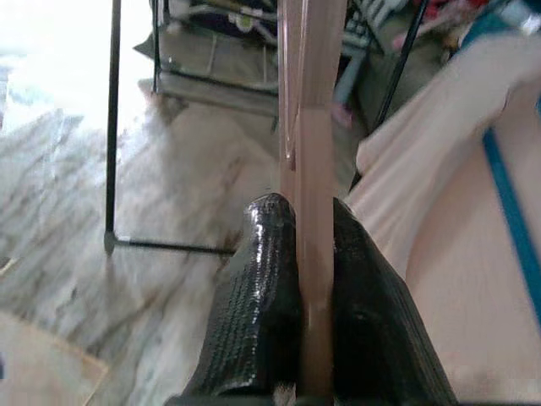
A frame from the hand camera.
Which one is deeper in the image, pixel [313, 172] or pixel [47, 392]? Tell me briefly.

I'd go with pixel [47, 392].

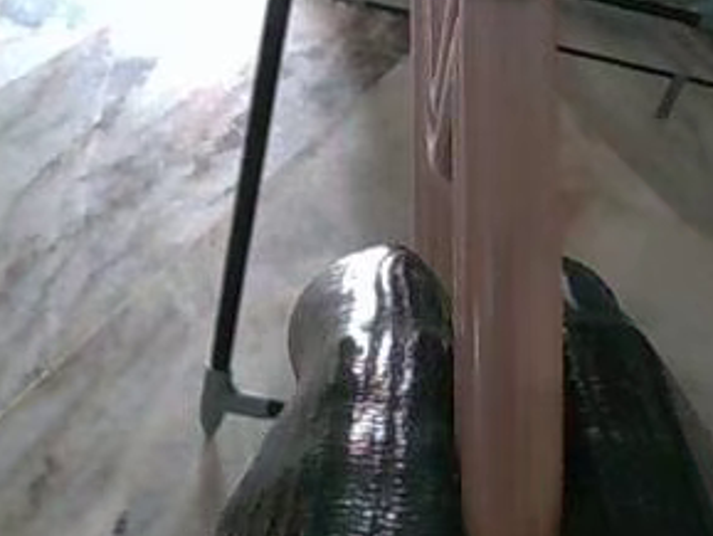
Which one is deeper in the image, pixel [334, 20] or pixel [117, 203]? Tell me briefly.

I'd go with pixel [334, 20].

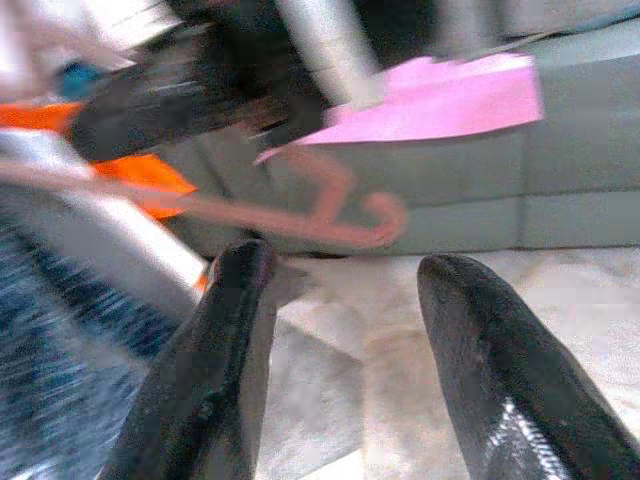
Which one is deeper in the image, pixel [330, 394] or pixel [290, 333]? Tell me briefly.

I'd go with pixel [290, 333].

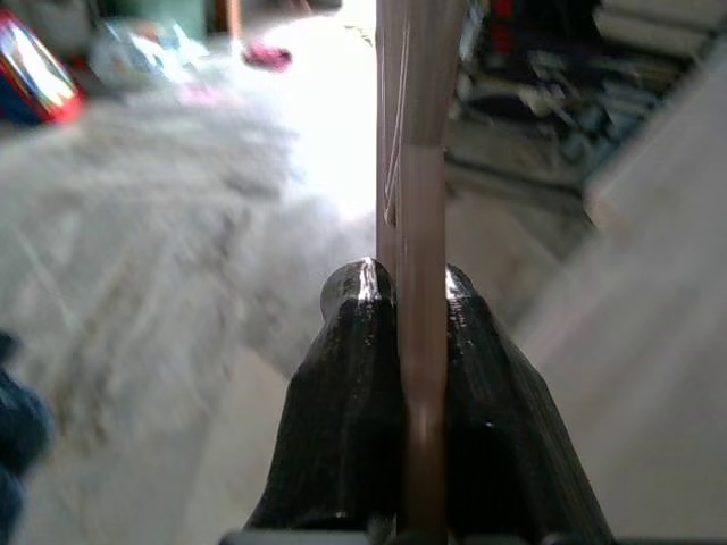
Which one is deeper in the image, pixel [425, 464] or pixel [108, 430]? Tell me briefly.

I'd go with pixel [108, 430].

